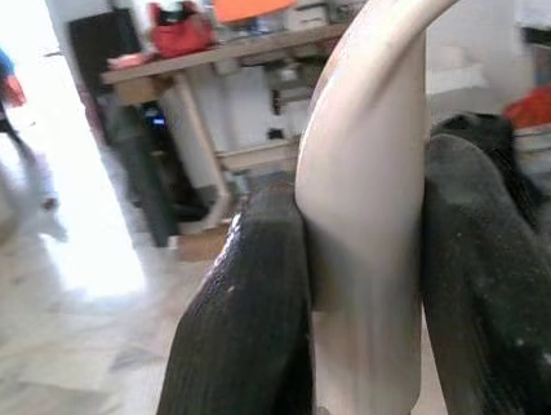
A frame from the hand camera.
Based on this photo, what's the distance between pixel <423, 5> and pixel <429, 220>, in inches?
1.3 inches
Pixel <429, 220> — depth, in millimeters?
80 millimeters
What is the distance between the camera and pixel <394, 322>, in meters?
0.089 meters
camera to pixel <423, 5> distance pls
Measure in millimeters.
61 millimeters
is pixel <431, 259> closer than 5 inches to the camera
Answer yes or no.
yes
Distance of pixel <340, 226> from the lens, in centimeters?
8.0 centimeters
